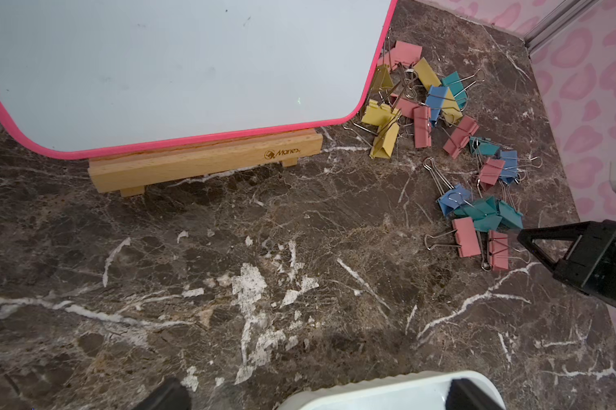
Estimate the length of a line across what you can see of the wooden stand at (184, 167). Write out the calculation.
Physical size: about 18.6 cm
Opposite edges: (92, 180), (321, 148)
Size in the image = sqrt((321 - 92)^2 + (180 - 148)^2) = 231 px
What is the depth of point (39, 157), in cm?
23.1
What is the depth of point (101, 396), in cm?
21.1
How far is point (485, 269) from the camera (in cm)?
39.8
